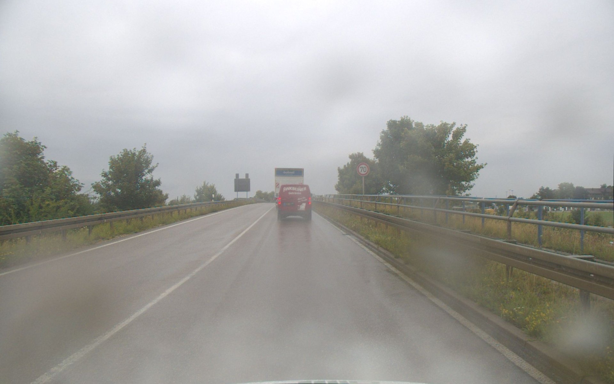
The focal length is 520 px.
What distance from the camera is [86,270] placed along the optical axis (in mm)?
10096

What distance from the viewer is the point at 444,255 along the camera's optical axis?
10.7 metres

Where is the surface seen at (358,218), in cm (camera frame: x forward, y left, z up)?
(2399, -218, -130)

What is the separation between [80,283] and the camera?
337 inches

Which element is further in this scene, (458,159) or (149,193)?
(149,193)

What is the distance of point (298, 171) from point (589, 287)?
40.1 metres

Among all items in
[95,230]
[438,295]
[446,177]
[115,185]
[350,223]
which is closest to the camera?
[438,295]

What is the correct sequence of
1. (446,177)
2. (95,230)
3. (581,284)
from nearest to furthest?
(581,284) < (95,230) < (446,177)

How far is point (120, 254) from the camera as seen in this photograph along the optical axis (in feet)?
40.7

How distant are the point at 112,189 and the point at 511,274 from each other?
31410 mm

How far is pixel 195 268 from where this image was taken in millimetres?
10405

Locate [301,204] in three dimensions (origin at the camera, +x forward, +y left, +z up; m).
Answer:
(26.95, 0.55, -0.81)

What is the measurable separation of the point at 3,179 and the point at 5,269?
11501 millimetres

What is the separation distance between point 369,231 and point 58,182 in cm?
1405

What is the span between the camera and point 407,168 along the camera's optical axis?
34.1 metres

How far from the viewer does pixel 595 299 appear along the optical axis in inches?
231

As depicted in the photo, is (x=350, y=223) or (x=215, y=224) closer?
(x=350, y=223)

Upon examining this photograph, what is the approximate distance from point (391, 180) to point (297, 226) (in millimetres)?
16624

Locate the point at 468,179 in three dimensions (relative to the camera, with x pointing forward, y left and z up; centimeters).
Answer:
(3162, -955, 56)

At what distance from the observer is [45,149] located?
22.0m

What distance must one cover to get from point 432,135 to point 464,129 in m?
2.00

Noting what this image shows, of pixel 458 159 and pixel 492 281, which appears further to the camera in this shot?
pixel 458 159

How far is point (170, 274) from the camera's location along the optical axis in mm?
9646
